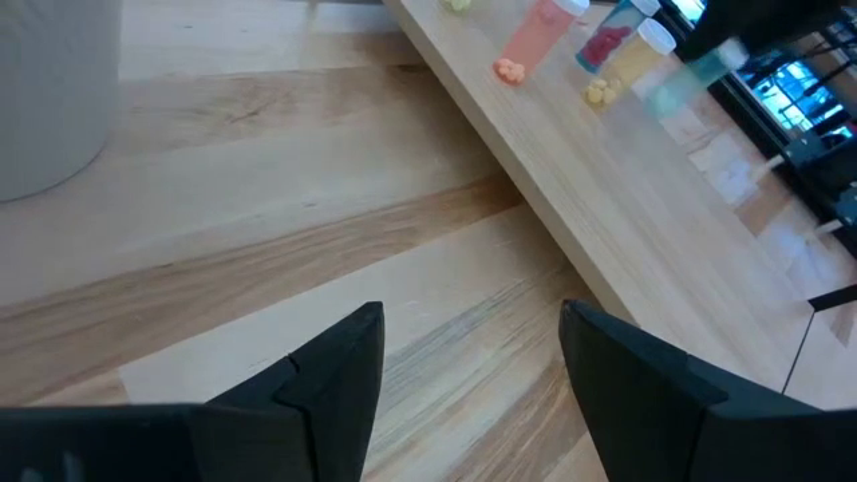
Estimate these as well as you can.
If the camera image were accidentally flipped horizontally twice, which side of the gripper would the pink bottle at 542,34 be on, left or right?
right
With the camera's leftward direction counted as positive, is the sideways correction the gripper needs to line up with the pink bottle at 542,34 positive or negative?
negative
